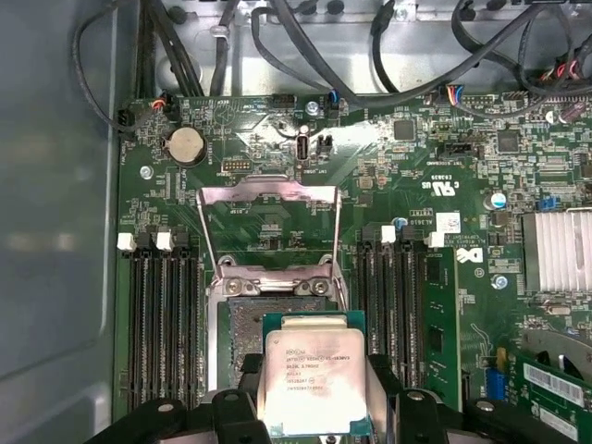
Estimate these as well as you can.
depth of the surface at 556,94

The camera is separated from the surface at 556,94 by 19.8 cm.

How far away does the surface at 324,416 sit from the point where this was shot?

Relative to the camera, the surface at 324,416 sits at a depth of 15.3 cm.

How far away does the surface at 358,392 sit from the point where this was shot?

From where the picture was taken, the surface at 358,392 is about 15.4 cm away.

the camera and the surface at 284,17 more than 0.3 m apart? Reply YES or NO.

NO

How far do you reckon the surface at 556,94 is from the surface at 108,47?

Measured point to point, the surface at 556,94 and the surface at 108,47 are 24.8 cm apart.

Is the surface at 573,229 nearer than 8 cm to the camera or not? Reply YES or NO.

NO

